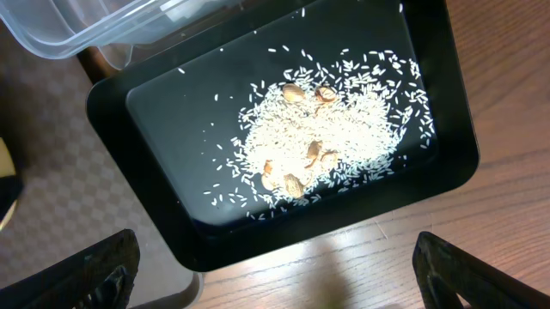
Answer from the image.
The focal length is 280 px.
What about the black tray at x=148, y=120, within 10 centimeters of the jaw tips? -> No.
